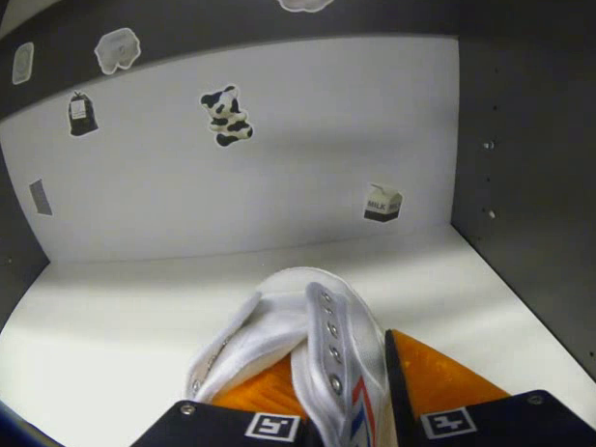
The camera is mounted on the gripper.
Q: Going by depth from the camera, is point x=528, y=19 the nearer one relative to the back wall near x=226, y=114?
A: Yes
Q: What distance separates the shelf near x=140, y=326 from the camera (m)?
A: 0.230 m
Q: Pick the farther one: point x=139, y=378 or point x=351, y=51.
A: Point x=351, y=51
